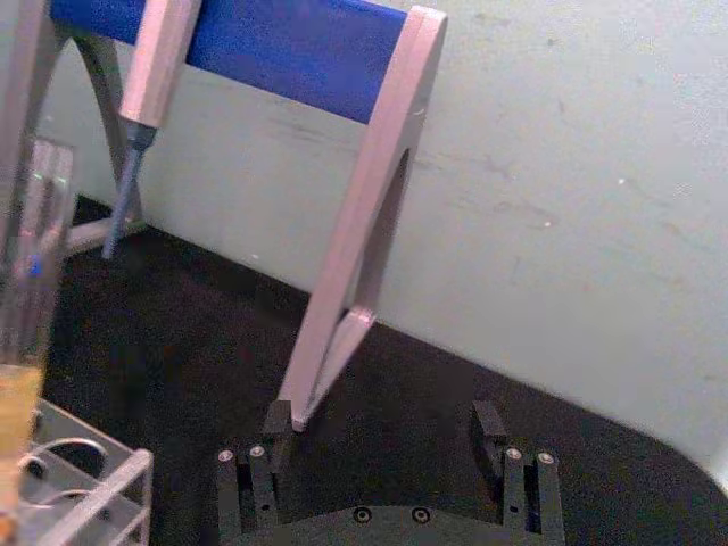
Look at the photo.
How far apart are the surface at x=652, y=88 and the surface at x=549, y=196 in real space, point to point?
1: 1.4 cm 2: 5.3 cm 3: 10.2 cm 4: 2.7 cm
3
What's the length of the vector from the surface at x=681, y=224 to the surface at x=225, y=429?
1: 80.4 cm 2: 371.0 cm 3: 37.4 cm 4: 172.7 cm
3
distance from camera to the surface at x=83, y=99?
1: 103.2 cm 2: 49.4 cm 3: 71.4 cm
2
